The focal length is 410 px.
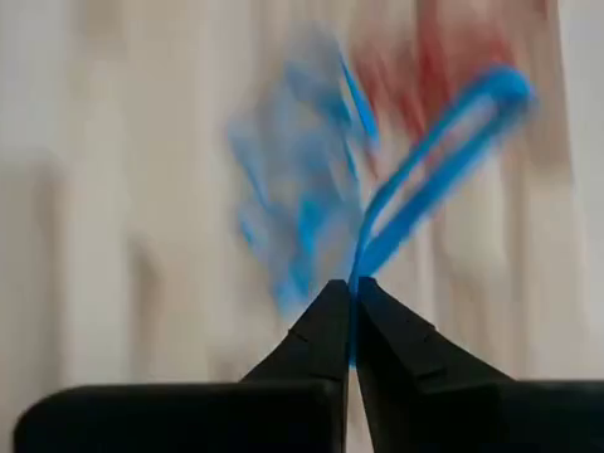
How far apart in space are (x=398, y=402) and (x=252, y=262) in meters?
0.183

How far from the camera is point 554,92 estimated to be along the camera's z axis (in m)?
0.240

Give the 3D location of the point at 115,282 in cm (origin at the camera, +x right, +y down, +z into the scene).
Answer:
(-11.0, 3.3, 24.5)

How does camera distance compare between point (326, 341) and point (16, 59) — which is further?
point (16, 59)

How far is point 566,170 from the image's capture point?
0.778 feet

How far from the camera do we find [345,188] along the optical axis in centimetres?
24.2

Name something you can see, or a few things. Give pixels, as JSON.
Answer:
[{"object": "blue rubber band", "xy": [434, 183]}]

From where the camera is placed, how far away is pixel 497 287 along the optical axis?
0.772ft

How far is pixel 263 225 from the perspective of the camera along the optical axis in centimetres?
24.3

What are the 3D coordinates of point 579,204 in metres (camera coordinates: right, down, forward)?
(0.165, -0.013, 0.236)

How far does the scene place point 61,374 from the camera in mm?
243

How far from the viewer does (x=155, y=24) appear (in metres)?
0.254

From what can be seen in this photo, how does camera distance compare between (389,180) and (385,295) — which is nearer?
(385,295)

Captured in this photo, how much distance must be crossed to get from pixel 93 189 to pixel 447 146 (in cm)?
21.3

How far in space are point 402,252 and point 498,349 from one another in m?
0.080

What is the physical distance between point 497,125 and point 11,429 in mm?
338

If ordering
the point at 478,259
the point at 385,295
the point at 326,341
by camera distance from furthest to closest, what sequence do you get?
the point at 478,259 → the point at 385,295 → the point at 326,341

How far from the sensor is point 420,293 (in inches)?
9.33
